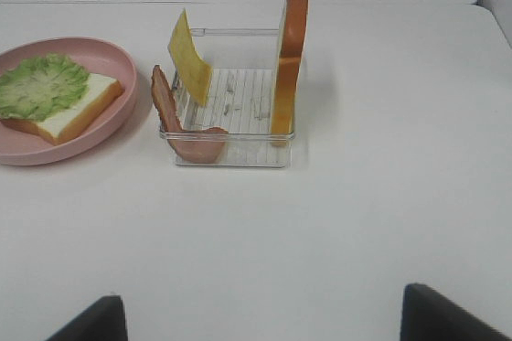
How far is the bread slice at x=62, y=127 displaced sideways from the gripper fingers? Give it in metres. Just the number. Count left as positive. 0.194
my fingertips and the brown bacon strip at x=195, y=151: how far apart? Give it in metres. Just the number. 0.356
How far should the end effector advance along its axis to be level with the bread slice at x=62, y=127? Give it in metres. Just the number. 0.377
